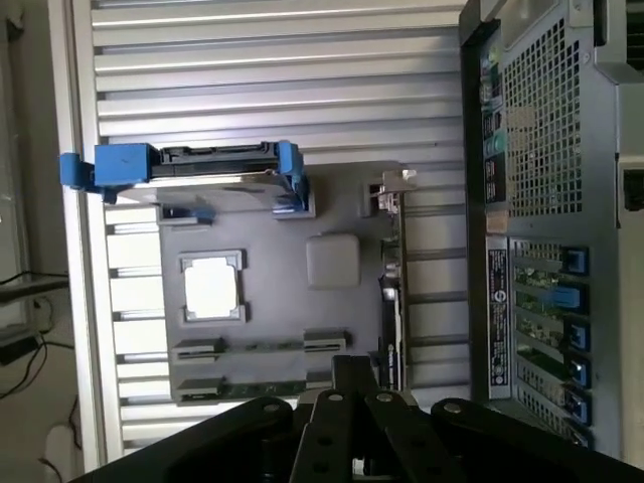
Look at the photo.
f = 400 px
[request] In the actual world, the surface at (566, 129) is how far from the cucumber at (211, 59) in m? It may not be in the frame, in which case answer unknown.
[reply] unknown
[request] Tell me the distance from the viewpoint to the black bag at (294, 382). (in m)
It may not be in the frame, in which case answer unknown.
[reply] unknown
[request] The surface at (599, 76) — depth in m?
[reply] 0.193 metres
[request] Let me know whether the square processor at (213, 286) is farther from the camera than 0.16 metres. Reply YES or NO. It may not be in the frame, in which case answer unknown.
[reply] YES
